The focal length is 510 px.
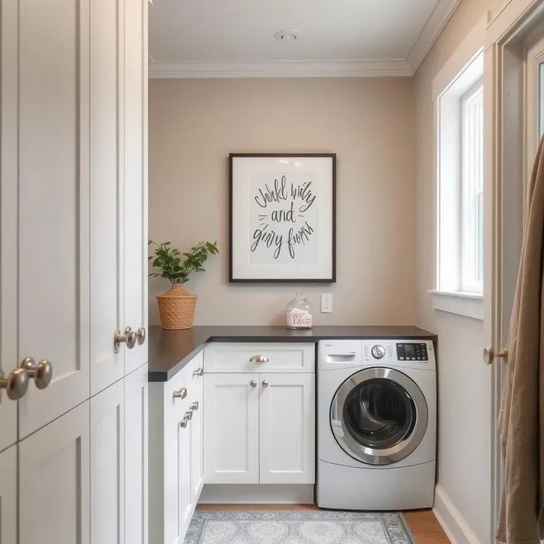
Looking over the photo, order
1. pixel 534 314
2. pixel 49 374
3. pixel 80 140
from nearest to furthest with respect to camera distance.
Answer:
pixel 49 374 → pixel 80 140 → pixel 534 314

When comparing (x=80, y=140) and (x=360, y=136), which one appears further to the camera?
(x=360, y=136)

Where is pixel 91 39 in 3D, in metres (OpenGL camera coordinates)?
(-0.42, 0.54, -1.19)

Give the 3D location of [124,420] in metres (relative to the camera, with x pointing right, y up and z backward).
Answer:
(-0.41, -0.41, -1.40)

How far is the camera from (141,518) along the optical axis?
155 centimetres

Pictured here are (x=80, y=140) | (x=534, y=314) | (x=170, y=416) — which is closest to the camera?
(x=80, y=140)

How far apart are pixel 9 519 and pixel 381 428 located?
85.8 inches

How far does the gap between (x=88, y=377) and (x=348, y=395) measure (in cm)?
173

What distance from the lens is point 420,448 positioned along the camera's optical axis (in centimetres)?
261

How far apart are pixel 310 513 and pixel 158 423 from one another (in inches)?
51.2

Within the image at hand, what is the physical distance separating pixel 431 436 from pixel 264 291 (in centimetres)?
127

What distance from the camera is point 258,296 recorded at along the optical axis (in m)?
3.16

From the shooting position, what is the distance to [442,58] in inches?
101

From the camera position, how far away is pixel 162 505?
5.54ft

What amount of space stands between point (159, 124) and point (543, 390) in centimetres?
266

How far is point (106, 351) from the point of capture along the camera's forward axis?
50.1 inches

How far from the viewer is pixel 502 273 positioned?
1762mm

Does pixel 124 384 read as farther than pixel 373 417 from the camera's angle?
No

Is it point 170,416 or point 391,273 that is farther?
point 391,273

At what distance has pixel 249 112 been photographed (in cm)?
317

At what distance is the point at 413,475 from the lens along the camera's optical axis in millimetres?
2611

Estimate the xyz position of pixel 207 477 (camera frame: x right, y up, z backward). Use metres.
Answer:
(-0.34, -1.08, -2.64)

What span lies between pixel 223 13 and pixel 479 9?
3.86 feet
